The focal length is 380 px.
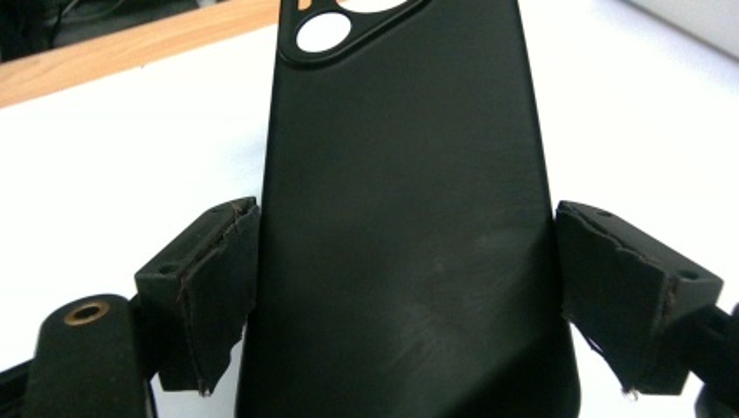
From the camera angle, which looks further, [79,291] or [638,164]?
[638,164]

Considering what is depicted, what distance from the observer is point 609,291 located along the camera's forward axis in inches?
2.69

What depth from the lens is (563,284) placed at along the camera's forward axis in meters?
0.081

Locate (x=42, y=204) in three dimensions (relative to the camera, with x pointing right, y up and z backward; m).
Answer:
(-0.188, 0.003, -0.216)

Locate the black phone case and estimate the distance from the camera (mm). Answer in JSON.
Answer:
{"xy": [405, 227], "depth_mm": 86}

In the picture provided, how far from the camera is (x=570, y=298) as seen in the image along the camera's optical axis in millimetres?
79

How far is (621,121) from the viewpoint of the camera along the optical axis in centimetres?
24.3

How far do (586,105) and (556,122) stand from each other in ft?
0.096

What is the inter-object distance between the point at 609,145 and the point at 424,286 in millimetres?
211

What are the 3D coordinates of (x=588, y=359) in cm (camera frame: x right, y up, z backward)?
(9.6, -6.6, -16.4)

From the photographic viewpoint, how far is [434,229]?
0.279ft

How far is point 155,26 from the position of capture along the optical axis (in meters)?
0.347

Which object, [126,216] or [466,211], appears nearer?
[466,211]

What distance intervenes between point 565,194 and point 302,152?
0.174 m

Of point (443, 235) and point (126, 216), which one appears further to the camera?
point (126, 216)

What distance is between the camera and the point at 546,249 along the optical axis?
82mm

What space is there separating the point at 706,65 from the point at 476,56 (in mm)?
282

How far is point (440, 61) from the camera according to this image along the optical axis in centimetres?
10.0

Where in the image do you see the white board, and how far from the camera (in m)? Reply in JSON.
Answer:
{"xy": [131, 157], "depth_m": 0.234}
